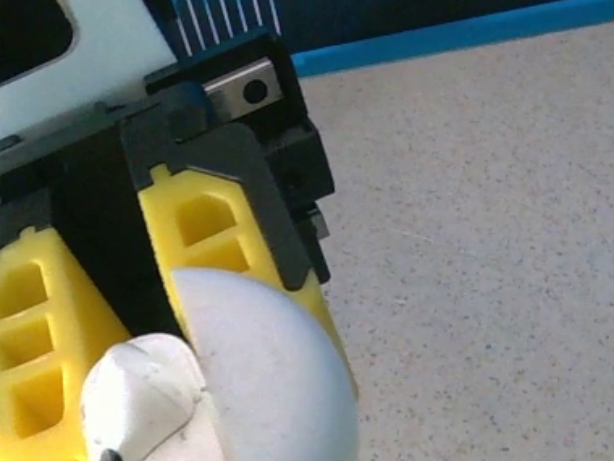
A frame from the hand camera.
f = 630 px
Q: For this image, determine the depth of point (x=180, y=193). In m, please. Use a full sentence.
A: The distance between the camera and point (x=180, y=193) comes out to 0.120 m.
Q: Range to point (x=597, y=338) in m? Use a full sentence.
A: Seen from the camera, point (x=597, y=338) lies at a depth of 0.405 m.
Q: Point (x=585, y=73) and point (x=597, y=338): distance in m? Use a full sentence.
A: The segment joining point (x=585, y=73) and point (x=597, y=338) has a length of 0.312 m.
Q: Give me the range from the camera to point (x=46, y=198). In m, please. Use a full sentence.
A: Point (x=46, y=198) lies at roughly 0.129 m from the camera.
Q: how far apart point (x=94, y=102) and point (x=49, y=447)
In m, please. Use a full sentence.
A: From point (x=94, y=102) to point (x=49, y=447) it is 0.086 m.
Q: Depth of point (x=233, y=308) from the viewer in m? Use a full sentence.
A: The estimated depth of point (x=233, y=308) from the camera is 0.082 m.
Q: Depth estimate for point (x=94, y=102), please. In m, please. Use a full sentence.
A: In camera coordinates, point (x=94, y=102) has a depth of 0.153 m.
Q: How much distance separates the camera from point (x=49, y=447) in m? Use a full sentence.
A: From the look of it, point (x=49, y=447) is 0.097 m from the camera.
